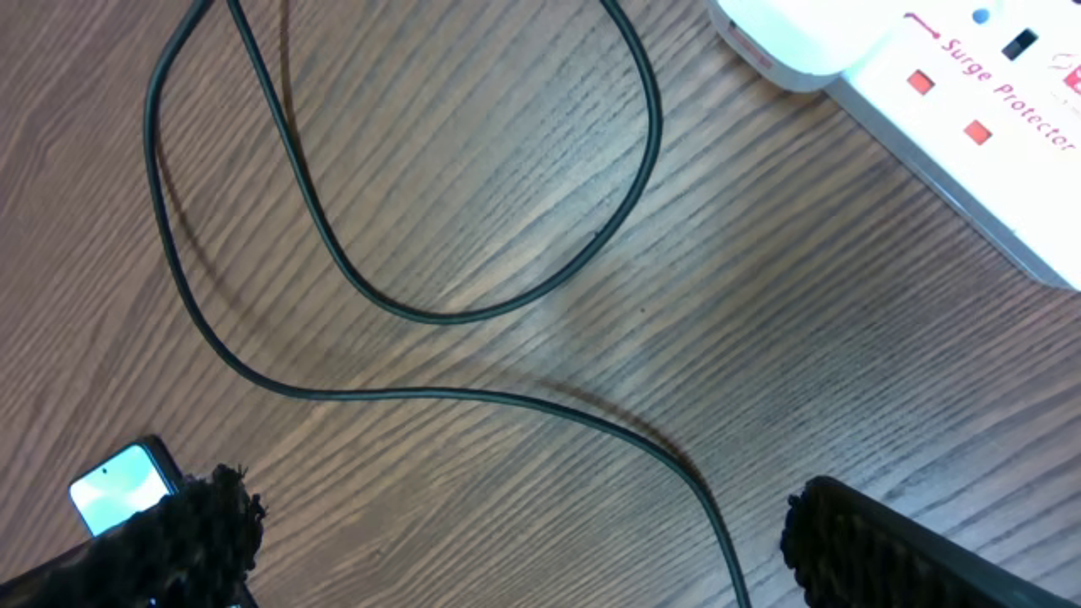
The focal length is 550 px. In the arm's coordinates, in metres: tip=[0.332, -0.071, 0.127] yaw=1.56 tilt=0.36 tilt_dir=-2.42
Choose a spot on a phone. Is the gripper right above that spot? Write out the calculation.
Phone: at (137, 478)
Where the gripper would land: (617, 333)
Error right in the picture ~ -0.259 m
Error up in the picture ~ -0.098 m
Picture right, in the arm's axes = (cos(yaw), sin(yaw)) = (cos(1.56), sin(1.56)) = (0.011, 1.000)
Picture up, in the arm's axes = (-sin(yaw), cos(yaw)) = (-1.000, 0.011)
Move = error right * picture right + error up * picture up = -0.259 * (0.011, 1.000) + (-0.098) * (-1.000, 0.011) = (0.095, -0.260) m
Target = tip + move = (0.332, -0.071) + (0.095, -0.260) = (0.427, -0.331) m
Distance to move = sqrt(0.095**2 + (-0.260)**2) = 0.277 m
Lined up (within 0.02 m)? 0.277 >= 0.02, so no
